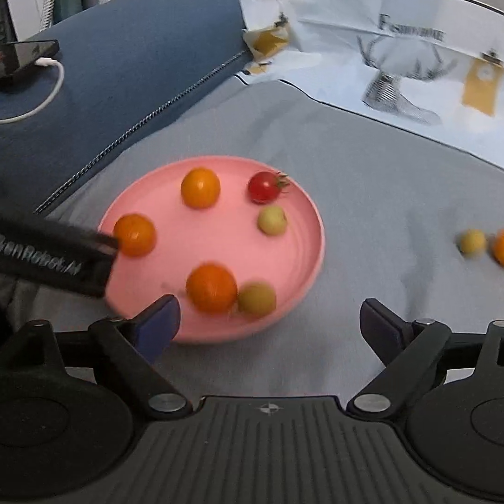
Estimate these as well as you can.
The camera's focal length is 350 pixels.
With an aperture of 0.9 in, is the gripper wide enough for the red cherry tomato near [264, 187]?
nope
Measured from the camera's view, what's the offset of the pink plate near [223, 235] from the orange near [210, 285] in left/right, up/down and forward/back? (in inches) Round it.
0 in to the right, 1 in up, 3 in forward
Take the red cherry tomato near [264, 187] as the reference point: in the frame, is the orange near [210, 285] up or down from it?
down
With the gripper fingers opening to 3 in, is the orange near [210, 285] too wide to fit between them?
nope
